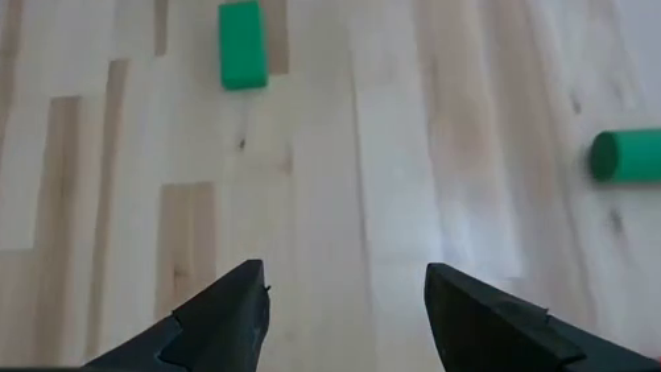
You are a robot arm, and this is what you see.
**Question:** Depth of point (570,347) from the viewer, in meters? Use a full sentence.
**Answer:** The estimated depth of point (570,347) from the camera is 0.062 meters.

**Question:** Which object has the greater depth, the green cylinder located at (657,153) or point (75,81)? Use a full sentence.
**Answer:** Of the green cylinder located at (657,153) and point (75,81), the one with the larger depth is point (75,81).

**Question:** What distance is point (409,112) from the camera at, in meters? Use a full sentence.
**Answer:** The depth of point (409,112) is 0.283 meters.

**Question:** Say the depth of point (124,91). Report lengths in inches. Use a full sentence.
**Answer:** The distance from the camera to point (124,91) is 11.8 inches.

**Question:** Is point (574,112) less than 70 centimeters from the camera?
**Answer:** Yep

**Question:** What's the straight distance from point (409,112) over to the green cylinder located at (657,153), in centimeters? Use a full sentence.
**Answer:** The 3D distance between point (409,112) and the green cylinder located at (657,153) comes to 13.6 centimeters.

